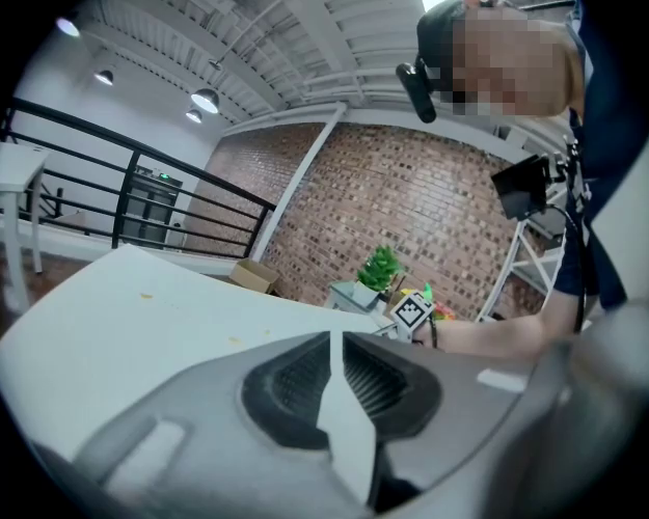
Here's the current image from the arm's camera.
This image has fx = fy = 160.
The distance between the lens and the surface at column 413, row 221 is 1.125 m.
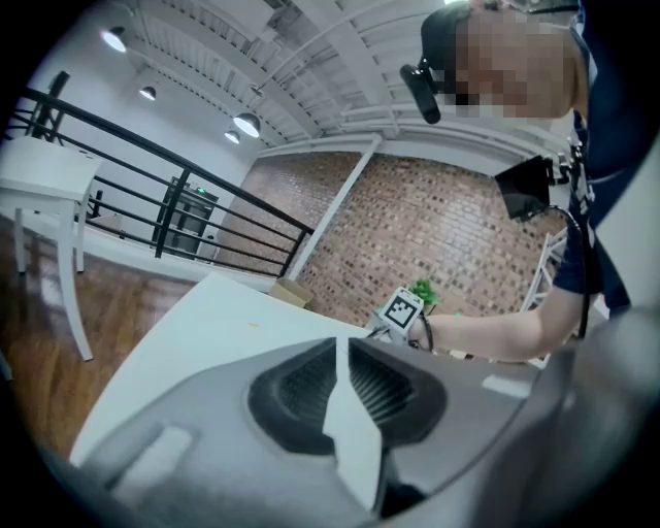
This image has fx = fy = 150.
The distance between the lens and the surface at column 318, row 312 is 1.724 m.
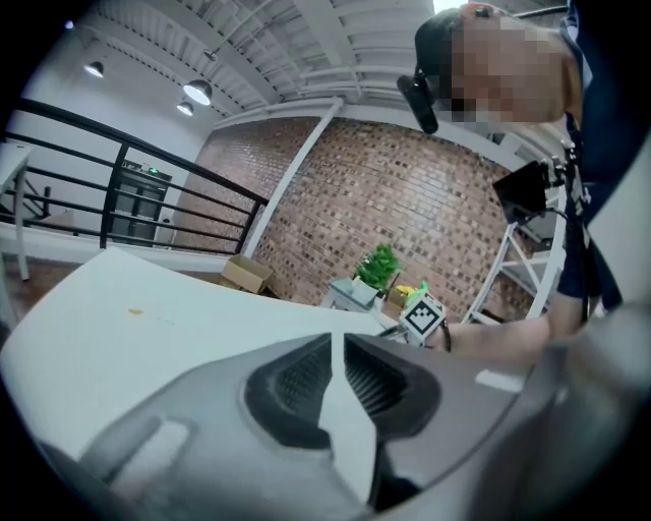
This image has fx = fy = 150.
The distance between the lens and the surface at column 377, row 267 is 0.609 m.
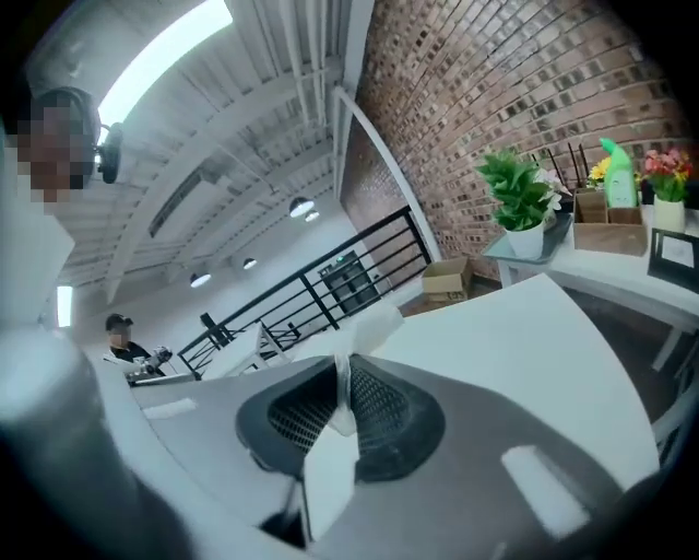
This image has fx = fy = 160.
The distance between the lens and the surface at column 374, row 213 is 3.311 m.
